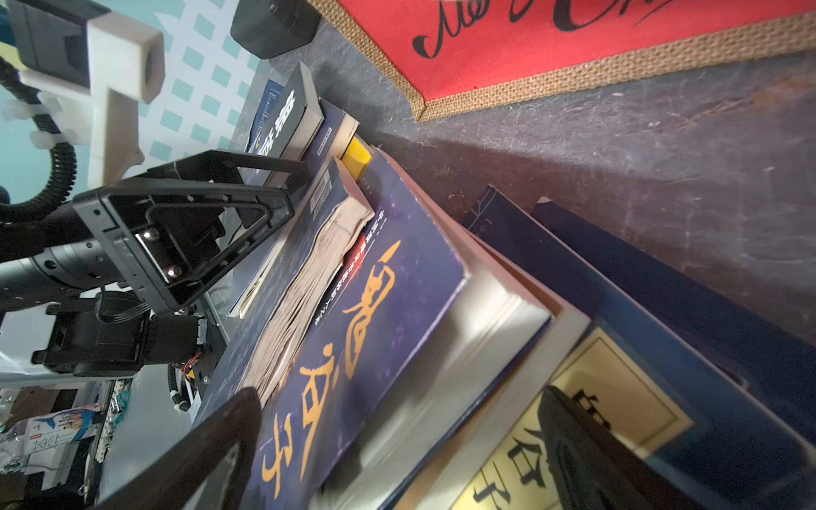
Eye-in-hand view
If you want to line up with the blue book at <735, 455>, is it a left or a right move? Right, I think.
